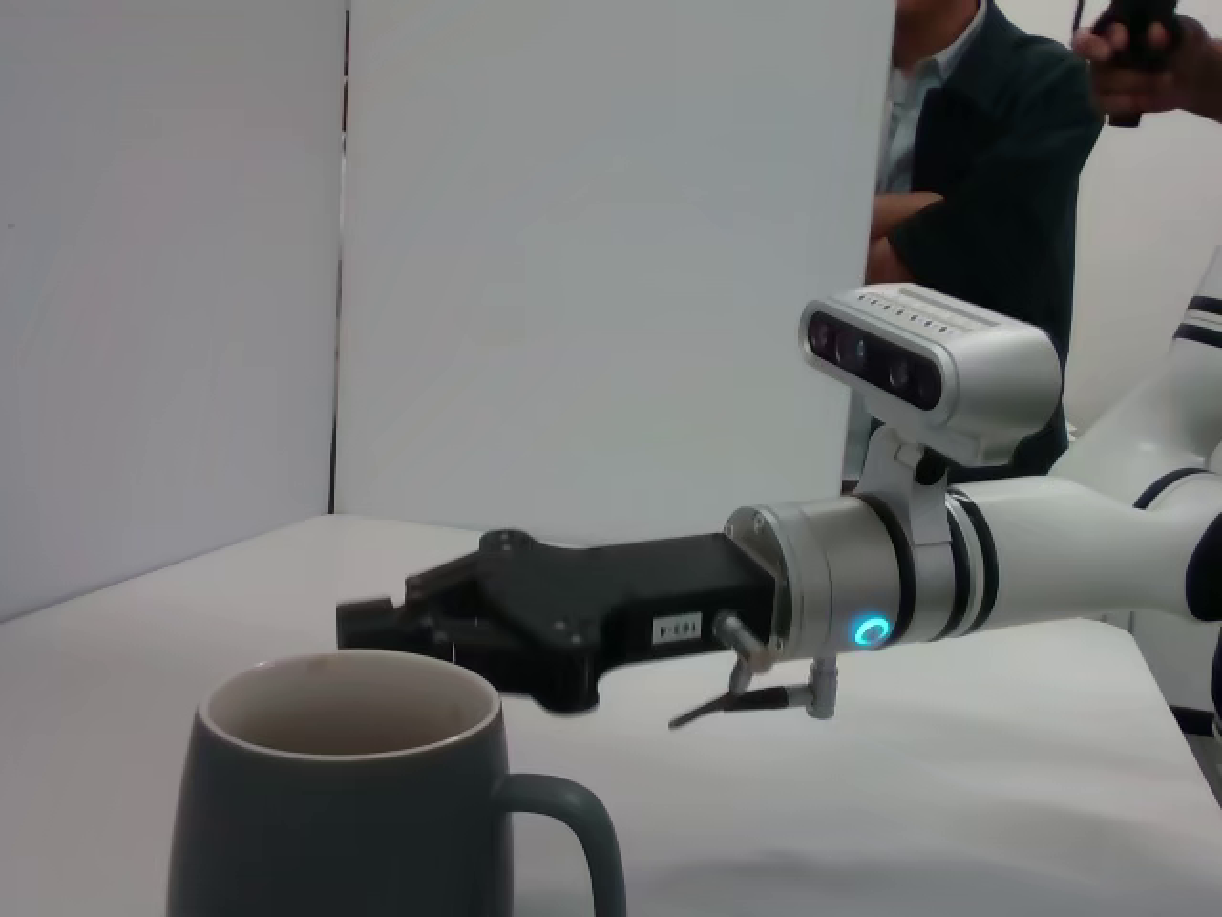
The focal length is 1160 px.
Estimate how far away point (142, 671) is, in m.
0.58
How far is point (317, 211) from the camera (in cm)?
85.3
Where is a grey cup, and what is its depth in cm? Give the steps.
Location: (350, 788)
Endpoints: (182, 783), (575, 783)
Span in the image = 575 - 182 = 393 px
True span ≈ 10.1 cm
Depth = focal length × true span / span in the image = 1160 × 10.1 / 393 = 29.8 cm
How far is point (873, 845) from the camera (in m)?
0.44
